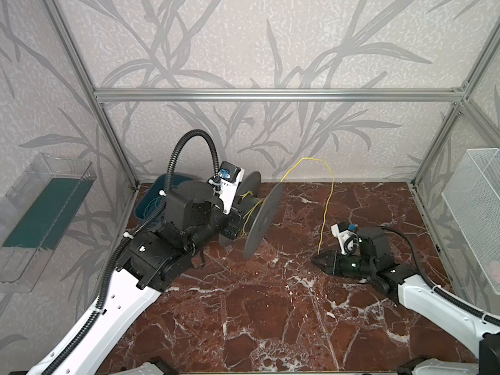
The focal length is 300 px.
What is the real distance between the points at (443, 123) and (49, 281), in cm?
133.9
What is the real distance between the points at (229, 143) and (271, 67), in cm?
32.6
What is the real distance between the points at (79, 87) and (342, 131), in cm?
89.2
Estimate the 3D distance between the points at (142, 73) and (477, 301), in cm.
128.2
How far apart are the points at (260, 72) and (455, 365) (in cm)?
89.2
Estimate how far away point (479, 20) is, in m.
0.82
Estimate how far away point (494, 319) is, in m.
0.47
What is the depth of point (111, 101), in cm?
99.7
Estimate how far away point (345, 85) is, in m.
0.97
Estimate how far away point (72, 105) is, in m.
0.89
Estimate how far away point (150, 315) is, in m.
0.88
